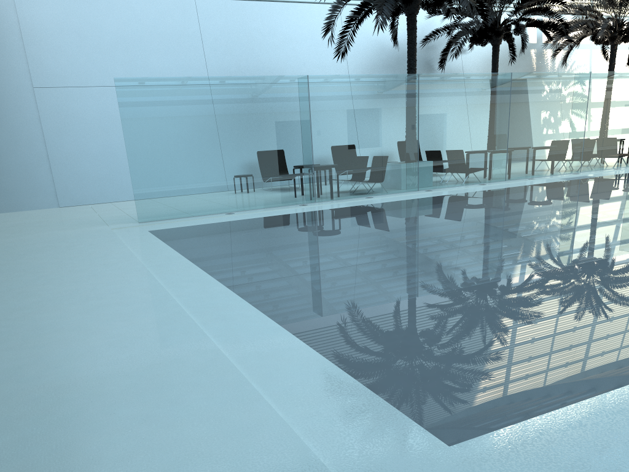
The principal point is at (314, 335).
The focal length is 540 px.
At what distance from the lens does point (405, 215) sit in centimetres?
972

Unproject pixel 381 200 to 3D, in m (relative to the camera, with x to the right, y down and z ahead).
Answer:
(1.53, -3.09, 12.21)

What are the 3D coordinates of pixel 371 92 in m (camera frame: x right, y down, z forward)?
(1.28, -5.48, 12.07)

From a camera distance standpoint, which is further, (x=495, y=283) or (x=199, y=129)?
(x=199, y=129)

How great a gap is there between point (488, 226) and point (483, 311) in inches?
167

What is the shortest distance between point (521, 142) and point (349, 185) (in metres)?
5.32

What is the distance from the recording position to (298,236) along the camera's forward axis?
8277mm

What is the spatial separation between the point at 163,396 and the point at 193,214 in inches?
344

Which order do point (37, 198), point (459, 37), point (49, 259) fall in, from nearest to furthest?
point (49, 259) → point (37, 198) → point (459, 37)

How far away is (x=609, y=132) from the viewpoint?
51.0ft

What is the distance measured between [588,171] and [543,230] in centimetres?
1003

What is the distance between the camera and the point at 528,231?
745 centimetres

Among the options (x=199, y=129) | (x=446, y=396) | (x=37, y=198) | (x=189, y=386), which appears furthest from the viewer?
(x=37, y=198)

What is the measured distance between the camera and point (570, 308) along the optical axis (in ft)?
13.8

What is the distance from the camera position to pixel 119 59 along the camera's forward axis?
15.7 metres

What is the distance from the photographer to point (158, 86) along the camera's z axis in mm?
10203

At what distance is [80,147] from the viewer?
1544cm

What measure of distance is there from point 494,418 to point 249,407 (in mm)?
1255

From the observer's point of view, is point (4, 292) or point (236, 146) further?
point (236, 146)

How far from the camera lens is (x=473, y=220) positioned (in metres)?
8.69

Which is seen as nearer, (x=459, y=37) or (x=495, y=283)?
(x=495, y=283)

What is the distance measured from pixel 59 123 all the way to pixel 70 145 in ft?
2.11

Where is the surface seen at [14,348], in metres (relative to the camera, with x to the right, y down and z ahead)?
(-2.23, 0.10, 3.98)
